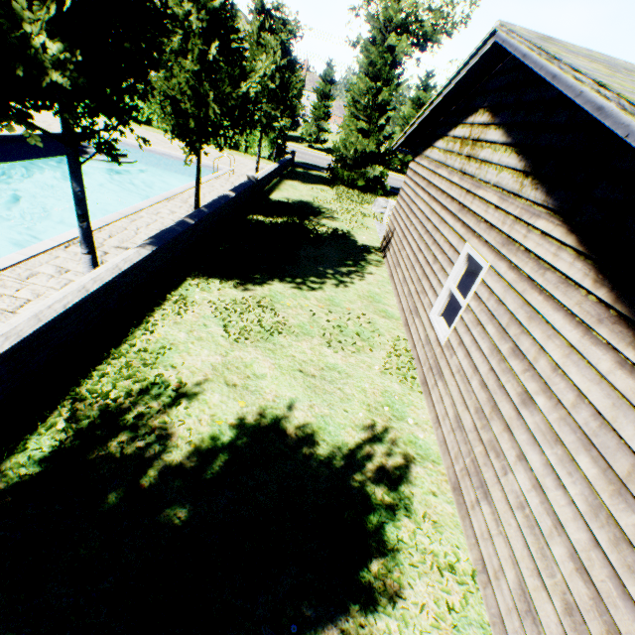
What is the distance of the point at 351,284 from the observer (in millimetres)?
9234

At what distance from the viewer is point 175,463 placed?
12.4 ft

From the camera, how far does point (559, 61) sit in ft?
11.0

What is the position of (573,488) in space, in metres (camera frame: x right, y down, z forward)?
(2.19, 1.46, 2.71)

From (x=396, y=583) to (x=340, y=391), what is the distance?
105 inches

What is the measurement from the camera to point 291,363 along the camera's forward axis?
5.74 metres

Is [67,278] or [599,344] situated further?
[67,278]

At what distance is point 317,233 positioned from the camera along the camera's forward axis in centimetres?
1220

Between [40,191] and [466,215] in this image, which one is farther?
[40,191]

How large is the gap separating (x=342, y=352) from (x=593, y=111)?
15.7 feet

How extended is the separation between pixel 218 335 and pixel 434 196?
20.4ft

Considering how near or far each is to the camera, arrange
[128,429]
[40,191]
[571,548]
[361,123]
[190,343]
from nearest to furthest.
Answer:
[571,548] < [128,429] < [190,343] < [40,191] < [361,123]

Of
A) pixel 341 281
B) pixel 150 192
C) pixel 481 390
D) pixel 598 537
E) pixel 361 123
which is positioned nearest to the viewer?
pixel 598 537

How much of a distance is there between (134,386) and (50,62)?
13.4 ft

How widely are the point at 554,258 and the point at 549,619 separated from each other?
133 inches

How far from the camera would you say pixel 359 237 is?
1331cm

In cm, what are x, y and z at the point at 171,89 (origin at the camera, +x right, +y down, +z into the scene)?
(-431, -670, 934)

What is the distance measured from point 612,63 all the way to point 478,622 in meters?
7.45

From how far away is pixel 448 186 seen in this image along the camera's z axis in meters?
7.19

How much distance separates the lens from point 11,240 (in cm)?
1079

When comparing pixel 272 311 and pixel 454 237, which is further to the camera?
pixel 272 311

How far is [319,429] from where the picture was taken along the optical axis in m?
4.70

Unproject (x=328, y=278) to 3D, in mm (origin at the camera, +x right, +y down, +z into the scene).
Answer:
(330, -1134, 9188)
